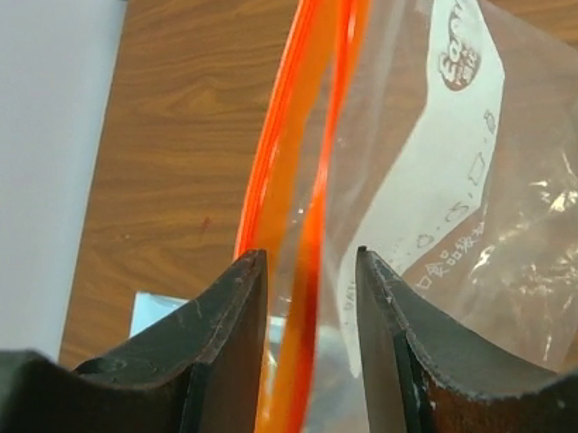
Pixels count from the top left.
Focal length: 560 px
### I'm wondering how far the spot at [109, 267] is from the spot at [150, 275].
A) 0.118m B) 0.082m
B

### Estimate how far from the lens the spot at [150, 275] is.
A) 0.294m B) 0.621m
B

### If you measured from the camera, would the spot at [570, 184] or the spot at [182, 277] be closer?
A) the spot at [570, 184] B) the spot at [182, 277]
A

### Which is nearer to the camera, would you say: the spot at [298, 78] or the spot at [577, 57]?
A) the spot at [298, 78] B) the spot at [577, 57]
A

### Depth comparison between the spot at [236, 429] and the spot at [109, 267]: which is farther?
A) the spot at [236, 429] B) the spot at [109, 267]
B

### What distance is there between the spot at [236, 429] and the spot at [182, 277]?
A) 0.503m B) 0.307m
A

